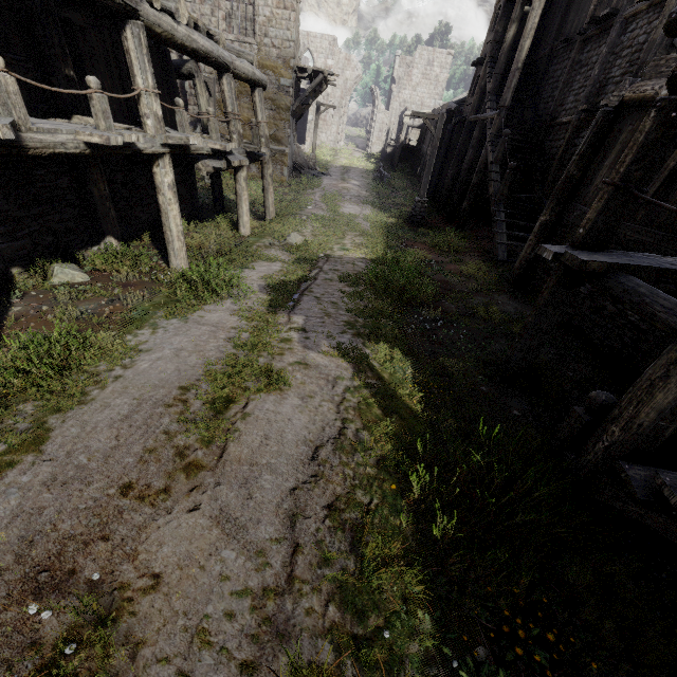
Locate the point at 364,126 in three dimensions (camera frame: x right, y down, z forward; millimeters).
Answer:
(5680, -46483, 74188)

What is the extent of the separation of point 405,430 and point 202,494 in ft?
8.09

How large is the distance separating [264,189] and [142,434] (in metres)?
12.2

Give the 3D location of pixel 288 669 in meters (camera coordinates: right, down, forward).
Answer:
(-0.32, 2.10, 2.15)

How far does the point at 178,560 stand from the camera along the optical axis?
264 centimetres

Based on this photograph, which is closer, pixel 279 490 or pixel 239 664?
pixel 239 664

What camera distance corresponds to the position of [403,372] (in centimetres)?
553

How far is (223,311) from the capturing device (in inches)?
247

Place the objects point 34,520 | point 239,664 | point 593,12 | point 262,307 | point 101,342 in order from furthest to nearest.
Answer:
point 593,12 → point 262,307 → point 101,342 → point 34,520 → point 239,664

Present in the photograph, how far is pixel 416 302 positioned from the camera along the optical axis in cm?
826

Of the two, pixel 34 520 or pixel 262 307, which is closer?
pixel 34 520

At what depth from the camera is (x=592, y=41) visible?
12664 millimetres

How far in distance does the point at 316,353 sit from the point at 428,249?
9.73 metres

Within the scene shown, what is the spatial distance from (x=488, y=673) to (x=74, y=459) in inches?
151

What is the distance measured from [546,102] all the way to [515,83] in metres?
2.22

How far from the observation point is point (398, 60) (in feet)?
135

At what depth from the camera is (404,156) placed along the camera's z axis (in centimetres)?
4066

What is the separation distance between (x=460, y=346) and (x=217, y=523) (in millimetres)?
5407

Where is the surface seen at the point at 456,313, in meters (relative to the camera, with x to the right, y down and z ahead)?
(2.79, -0.59, 8.02)

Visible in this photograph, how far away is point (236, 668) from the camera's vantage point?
216 cm

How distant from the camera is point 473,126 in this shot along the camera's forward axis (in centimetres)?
1877

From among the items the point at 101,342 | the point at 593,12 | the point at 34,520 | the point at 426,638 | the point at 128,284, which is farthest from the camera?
the point at 593,12

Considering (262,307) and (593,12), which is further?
(593,12)
